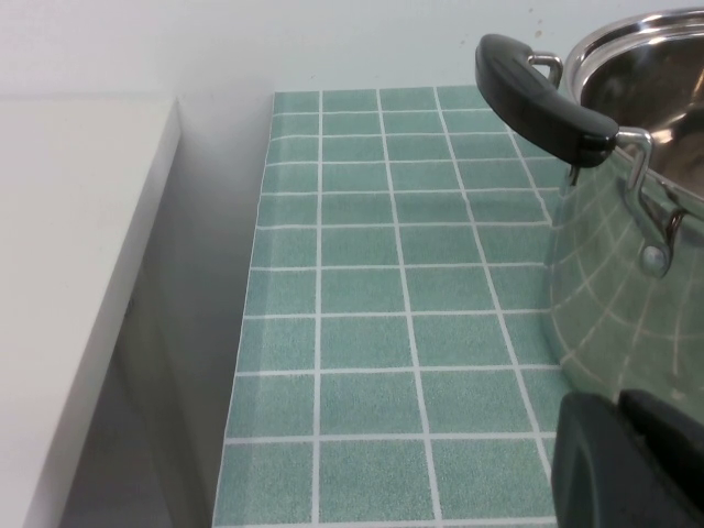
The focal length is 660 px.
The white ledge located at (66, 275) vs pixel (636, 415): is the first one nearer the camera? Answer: No
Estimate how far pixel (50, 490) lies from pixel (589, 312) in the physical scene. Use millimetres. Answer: 240mm
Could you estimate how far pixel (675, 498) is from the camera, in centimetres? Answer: 7.9cm
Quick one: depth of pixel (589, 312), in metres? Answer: 0.284m
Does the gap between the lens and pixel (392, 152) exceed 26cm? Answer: Yes
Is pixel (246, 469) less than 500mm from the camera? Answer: Yes
